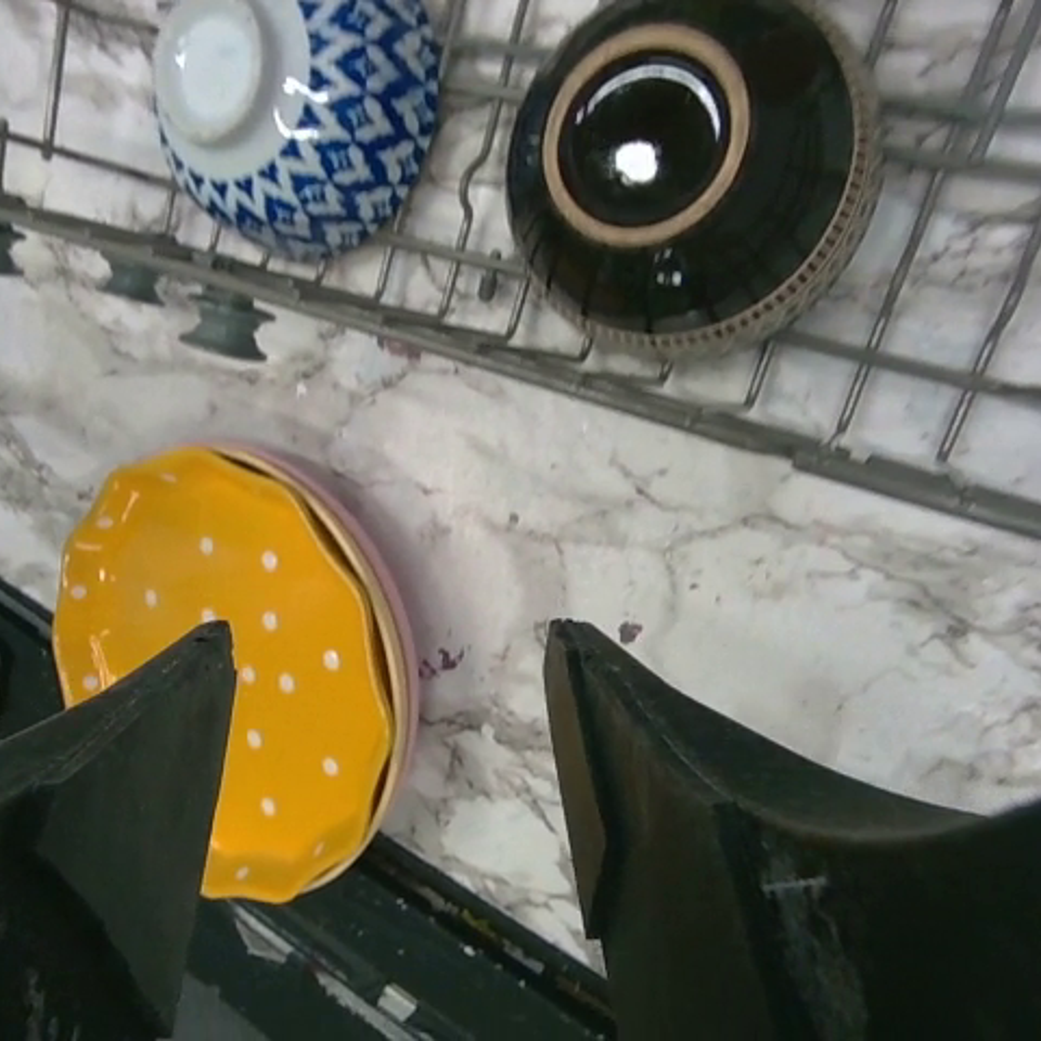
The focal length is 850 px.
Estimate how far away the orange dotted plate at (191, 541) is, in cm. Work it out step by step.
True span ≈ 19.4 cm
Edge pixels: (103, 488), (359, 847)
Span in pixels = sqrt((359 - 103)^2 + (847 - 488)^2) = 441 px
Depth = focal length * true span / span in pixels = 850 * 19.4 / 441 = 37.4 cm
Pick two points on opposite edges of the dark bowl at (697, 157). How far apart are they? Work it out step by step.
True span ≈ 10.3 cm
Edge pixels: (506, 180), (879, 180)
Span in pixels = 879 - 506 = 373 px
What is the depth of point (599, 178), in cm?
22.3
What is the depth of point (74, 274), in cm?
42.6
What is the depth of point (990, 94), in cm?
23.9
